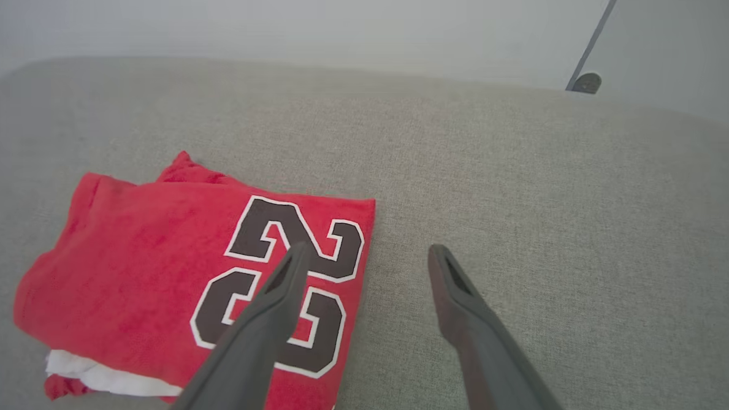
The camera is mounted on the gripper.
**Question:** Could you tell me how far apart the surface at (179, 371) and the surface at (274, 301) really are?
**Answer:** Roughly 0.119m.

**Question:** Could you tell me how far apart the garment seen at (156, 274) and the surface at (601, 184) really are?
**Answer:** Roughly 0.334m.

**Question:** Could you tell me how far apart the surface at (290, 175) and the surface at (623, 304) really are?
**Answer:** Roughly 0.261m.

